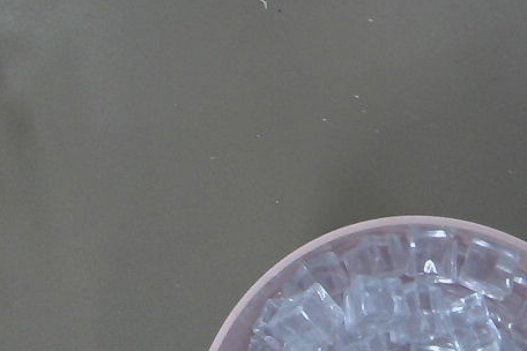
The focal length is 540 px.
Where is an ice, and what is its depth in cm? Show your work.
Pixel: (488, 269)
Endpoints: (465, 260), (510, 277)
Size in pixels = √((510 - 465)² + (277 - 260)²) = 48 px
Actual size ≈ 2.2 cm
Depth = focal length · actual size / size in pixels = 540 · 2.2 / 48 = 24.8 cm
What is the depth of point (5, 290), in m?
0.338
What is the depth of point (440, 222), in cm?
22.8
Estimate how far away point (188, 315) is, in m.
0.328
